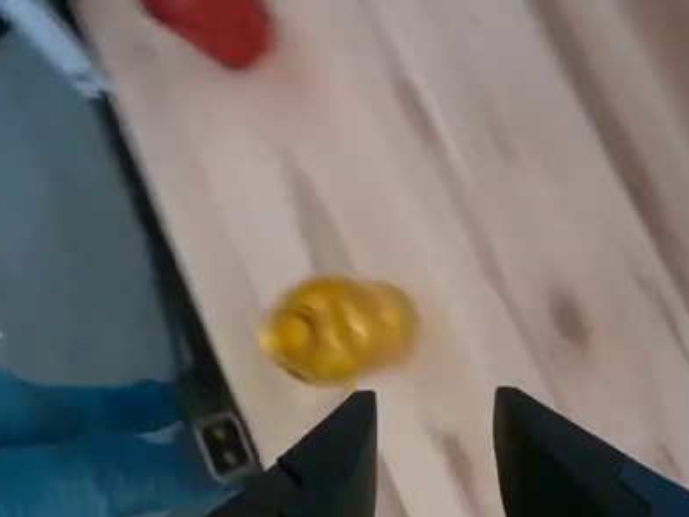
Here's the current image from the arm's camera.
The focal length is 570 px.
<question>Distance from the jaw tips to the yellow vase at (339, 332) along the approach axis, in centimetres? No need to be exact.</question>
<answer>Roughly 18 cm</answer>
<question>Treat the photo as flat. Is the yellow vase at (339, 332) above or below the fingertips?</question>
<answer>Above</answer>
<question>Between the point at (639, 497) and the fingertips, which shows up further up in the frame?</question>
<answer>The fingertips</answer>
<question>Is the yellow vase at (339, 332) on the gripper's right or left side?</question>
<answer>Left</answer>
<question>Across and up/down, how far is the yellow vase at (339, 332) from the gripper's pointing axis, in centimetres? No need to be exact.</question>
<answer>Left by 3 cm, then down by 6 cm</answer>
